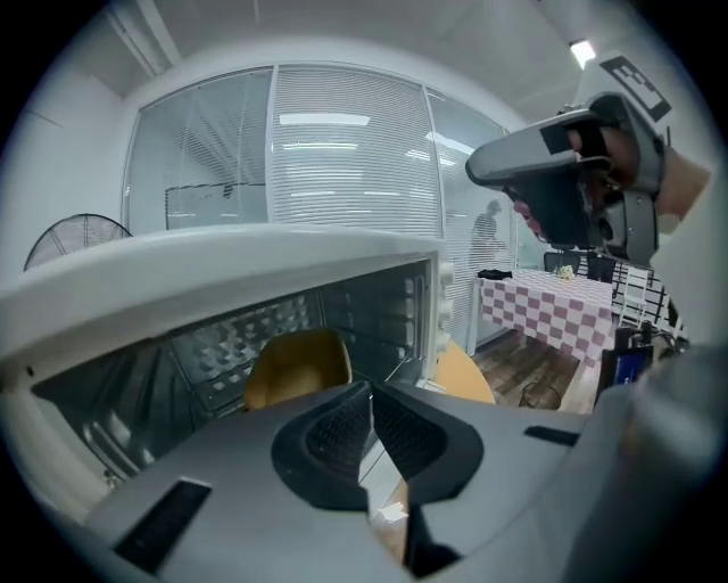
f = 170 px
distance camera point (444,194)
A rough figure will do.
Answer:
106 cm
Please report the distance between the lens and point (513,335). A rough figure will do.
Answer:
162 cm
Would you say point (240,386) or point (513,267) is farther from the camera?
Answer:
Point (513,267)
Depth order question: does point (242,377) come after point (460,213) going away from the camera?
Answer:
Nope
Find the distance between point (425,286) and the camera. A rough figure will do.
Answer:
24 cm
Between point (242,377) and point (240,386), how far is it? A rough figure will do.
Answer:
2 cm
